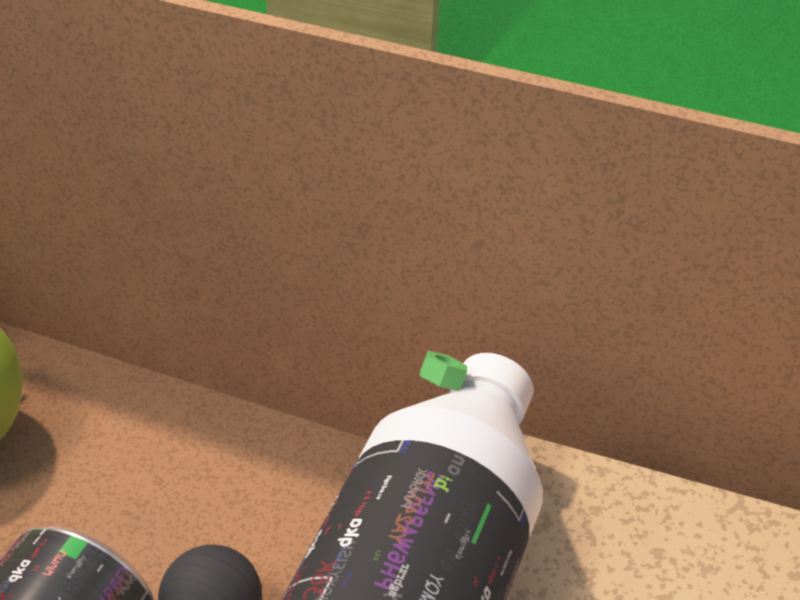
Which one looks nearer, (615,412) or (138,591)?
(138,591)

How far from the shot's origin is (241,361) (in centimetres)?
57.6

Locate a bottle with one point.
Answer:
(434, 500)

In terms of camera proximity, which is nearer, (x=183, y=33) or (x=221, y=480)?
(x=183, y=33)

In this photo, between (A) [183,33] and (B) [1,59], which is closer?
(A) [183,33]

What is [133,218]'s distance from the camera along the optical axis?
54.2 centimetres

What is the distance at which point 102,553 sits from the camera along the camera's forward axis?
44.3cm

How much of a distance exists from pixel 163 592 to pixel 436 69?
23.4cm

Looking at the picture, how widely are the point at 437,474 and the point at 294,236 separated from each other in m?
0.166

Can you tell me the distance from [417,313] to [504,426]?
11.5 centimetres

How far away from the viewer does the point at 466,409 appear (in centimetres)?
40.5

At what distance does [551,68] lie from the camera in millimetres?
2410

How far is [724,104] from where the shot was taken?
2325mm

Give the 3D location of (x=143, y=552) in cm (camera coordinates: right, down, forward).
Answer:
(-11.6, 11.4, 52.1)

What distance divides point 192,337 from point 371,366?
0.098 metres

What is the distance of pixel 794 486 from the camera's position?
491mm

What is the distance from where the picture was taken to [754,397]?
0.470 m

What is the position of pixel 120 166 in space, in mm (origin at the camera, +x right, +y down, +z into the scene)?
(-127, -60, 524)
